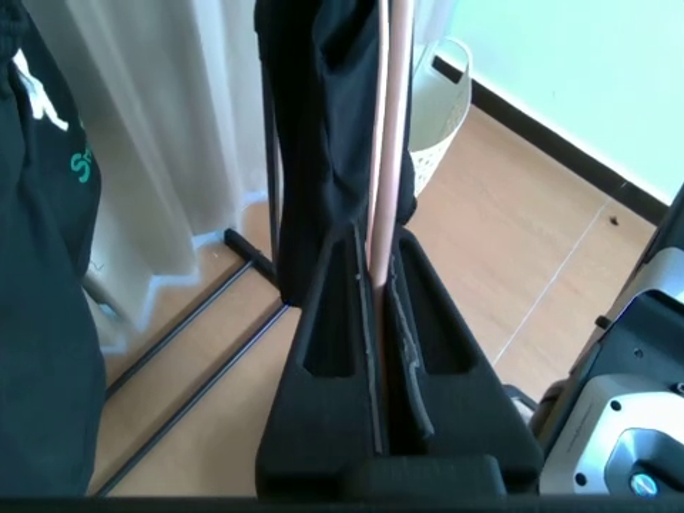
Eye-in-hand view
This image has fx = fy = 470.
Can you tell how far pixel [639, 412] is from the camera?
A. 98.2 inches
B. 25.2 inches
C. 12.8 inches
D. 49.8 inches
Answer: C
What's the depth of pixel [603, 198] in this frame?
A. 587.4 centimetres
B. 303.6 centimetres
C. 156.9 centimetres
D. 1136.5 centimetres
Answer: C
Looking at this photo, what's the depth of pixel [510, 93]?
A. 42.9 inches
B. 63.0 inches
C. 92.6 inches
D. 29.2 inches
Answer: B
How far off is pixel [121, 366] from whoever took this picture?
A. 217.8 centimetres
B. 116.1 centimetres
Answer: B
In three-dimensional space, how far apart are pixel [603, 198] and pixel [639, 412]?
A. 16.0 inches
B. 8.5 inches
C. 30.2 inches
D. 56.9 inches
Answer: D
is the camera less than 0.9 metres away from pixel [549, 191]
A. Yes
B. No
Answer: B
